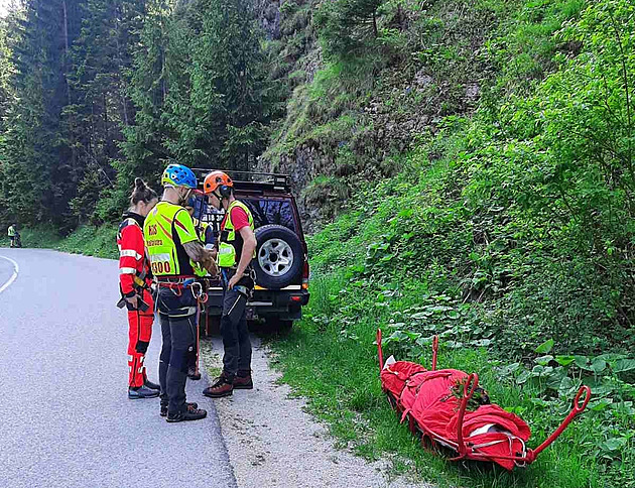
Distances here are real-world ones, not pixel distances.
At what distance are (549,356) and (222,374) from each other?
3.43 m

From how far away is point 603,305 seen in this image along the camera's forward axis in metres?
5.65

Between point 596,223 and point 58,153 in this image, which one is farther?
point 58,153

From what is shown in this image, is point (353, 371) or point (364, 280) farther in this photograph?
point (364, 280)

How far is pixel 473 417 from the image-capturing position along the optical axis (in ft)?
12.1

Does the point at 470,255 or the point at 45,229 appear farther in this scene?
the point at 45,229

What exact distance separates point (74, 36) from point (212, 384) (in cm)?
4176

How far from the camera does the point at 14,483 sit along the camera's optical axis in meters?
3.79

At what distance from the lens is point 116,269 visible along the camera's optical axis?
19.3 meters

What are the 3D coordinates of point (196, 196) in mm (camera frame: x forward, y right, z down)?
(7824, -1802, -710)

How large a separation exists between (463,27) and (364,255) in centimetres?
783

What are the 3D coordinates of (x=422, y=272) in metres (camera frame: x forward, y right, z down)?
(8.77, 1.75, 0.48)

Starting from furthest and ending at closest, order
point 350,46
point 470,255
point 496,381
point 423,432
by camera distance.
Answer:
point 350,46 > point 470,255 > point 496,381 > point 423,432

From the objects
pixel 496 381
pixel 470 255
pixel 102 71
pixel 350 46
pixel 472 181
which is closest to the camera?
pixel 496 381

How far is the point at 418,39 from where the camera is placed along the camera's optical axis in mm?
15227

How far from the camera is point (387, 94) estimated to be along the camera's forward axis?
50.0ft

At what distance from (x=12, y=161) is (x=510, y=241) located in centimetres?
4033

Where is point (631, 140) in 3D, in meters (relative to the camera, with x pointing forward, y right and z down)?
(4.92, 2.93, -0.96)

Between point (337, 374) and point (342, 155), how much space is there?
9.99 meters

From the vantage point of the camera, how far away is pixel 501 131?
630 centimetres

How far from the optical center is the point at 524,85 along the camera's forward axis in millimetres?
10531

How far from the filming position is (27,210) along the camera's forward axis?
129 feet

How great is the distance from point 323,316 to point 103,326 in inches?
153
